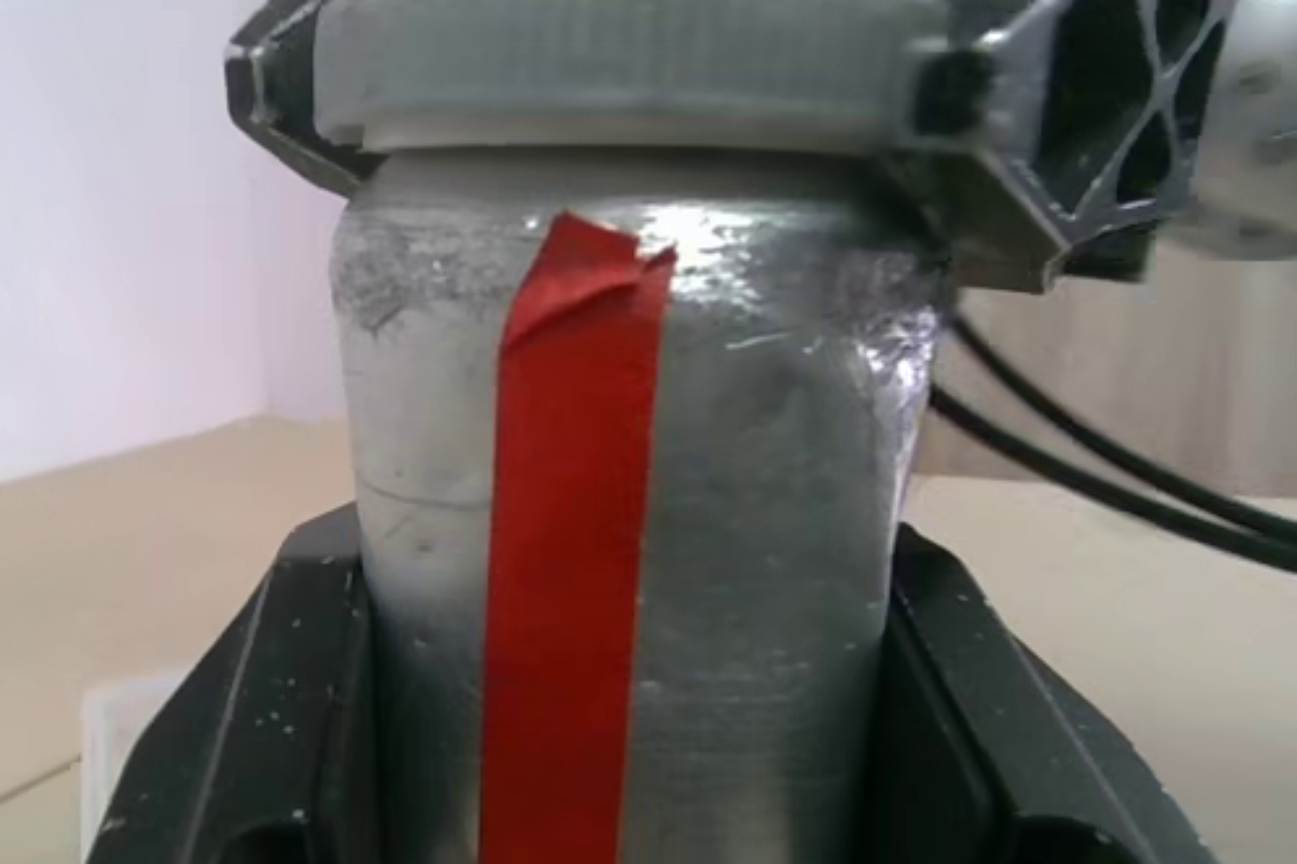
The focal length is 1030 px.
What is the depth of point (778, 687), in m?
0.067
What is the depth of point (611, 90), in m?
0.058
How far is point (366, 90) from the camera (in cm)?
6.4
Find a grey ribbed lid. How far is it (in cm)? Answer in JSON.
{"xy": [554, 45], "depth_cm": 5.8}
